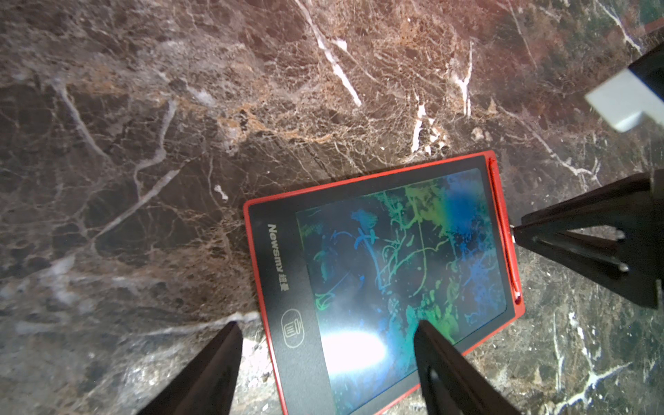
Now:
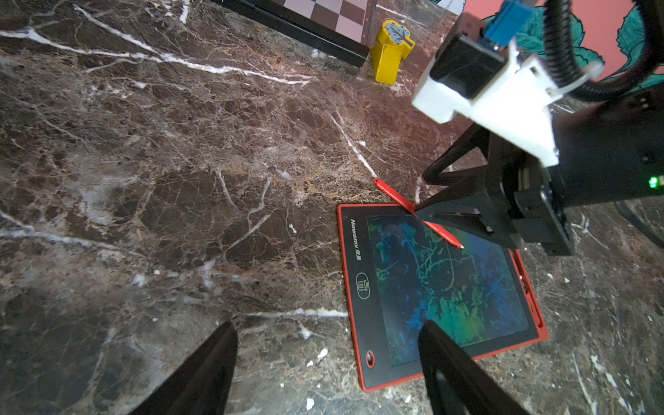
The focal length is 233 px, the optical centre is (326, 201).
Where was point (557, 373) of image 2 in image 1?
[536, 336]
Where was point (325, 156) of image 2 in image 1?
[279, 64]
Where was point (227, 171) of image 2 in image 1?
[80, 87]
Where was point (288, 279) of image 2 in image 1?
[216, 273]
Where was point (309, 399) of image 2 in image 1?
out of view
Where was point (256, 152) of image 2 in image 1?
[141, 50]
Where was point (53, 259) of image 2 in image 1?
out of view
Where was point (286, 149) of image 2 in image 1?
[204, 47]
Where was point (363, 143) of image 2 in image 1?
[343, 45]
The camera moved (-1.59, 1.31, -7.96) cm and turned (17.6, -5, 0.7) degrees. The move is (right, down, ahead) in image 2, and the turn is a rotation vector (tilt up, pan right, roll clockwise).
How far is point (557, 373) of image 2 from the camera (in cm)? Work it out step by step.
In image 1: (536, 336)
Lens distortion: small, but non-square pixels can throw off triangulation
Estimated depth ≈ 23.7 cm
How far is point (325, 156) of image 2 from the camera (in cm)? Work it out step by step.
In image 1: (279, 64)
Lens distortion: small, but non-square pixels can throw off triangulation
Estimated depth ≈ 24.2 cm
